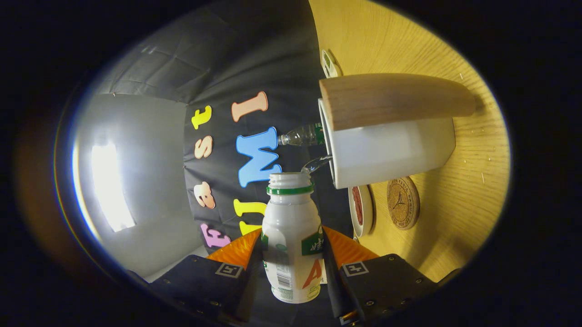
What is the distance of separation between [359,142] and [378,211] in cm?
26.7

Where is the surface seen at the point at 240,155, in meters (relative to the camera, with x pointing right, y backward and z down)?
(-0.345, -0.887, -0.098)

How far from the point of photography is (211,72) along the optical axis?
0.83m

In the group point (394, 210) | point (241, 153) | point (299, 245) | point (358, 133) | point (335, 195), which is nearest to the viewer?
point (358, 133)

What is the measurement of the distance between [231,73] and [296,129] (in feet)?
3.07

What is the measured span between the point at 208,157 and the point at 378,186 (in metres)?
1.09

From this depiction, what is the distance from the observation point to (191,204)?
106.9 centimetres

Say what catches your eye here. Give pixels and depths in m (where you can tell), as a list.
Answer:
- white juice bottle (291, 236): 0.097 m
- wooden handle (395, 97)
- white cup (391, 152): 0.070 m
- wooden table (455, 190)
- thin clear stream (317, 163)
- clear plastic bottle (302, 135)

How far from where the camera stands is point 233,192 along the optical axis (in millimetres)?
911

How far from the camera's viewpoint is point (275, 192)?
106mm

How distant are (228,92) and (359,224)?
116.3 centimetres

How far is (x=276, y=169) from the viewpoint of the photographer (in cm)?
81.5

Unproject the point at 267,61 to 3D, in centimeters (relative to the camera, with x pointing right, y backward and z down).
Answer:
(-18.6, -73.1, -82.1)

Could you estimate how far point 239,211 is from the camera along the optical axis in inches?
35.66

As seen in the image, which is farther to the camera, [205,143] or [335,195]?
[205,143]

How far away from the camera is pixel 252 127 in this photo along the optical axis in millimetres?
854

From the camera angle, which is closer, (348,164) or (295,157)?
(348,164)

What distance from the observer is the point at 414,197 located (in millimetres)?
130
